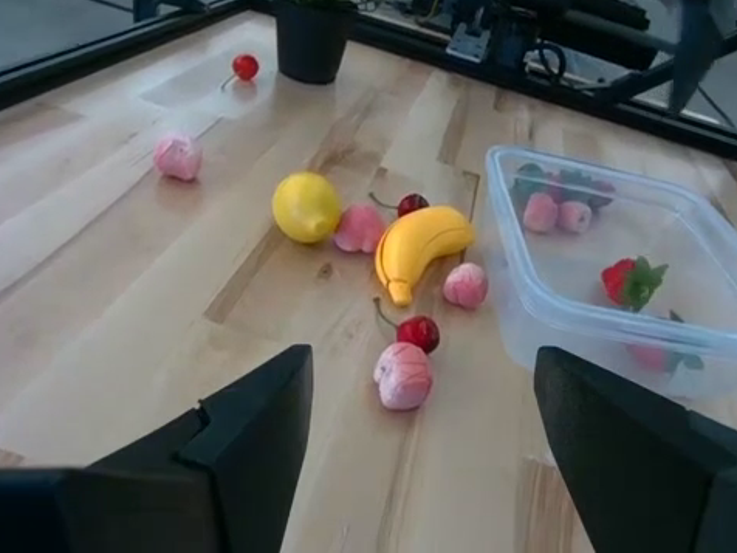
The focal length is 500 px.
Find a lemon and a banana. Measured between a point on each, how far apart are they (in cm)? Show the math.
Lemon: pixel (304, 206), depth ≈ 37.8 cm
Banana: pixel (425, 248), depth ≈ 38.5 cm
Difference in the image plane ≈ 9.7 cm
Depth difference = 38.5 - 37.8 = 0.7 cm
Distance = √(difference in the image plane² + depth difference²) = √(9.7² + 0.7²) = 9.7 cm
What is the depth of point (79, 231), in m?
0.355
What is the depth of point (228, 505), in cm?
6.2
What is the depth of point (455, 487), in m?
0.272
